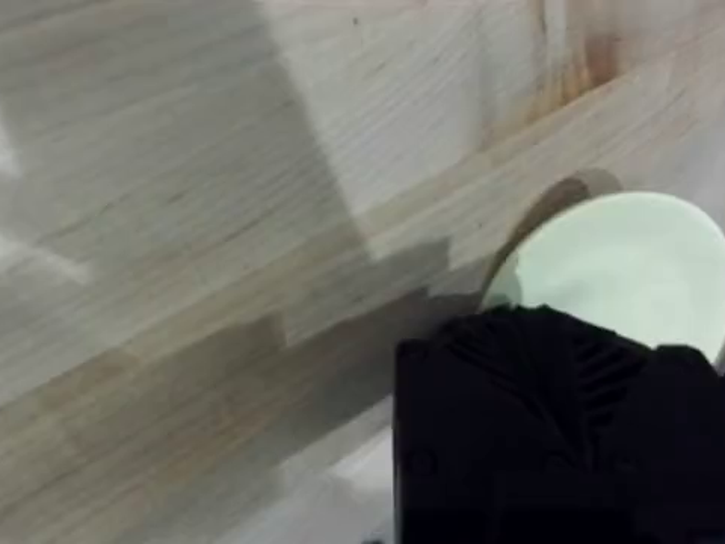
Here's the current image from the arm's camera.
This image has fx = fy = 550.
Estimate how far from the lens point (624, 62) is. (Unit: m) 0.198 meters
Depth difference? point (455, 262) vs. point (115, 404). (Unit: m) 0.057 meters
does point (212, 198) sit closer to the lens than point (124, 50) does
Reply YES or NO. NO
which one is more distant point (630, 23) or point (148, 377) point (630, 23)
